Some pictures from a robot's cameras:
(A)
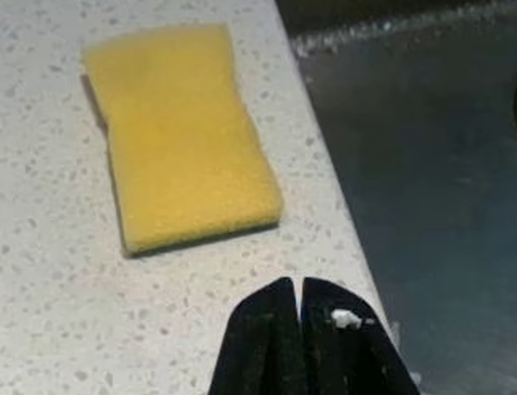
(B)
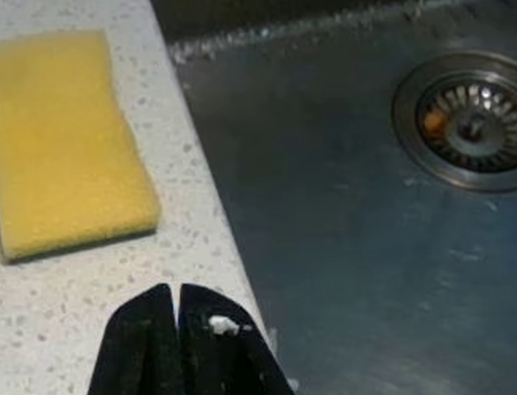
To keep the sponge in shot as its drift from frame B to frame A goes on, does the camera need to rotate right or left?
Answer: Right.
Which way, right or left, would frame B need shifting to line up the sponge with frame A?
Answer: Right.
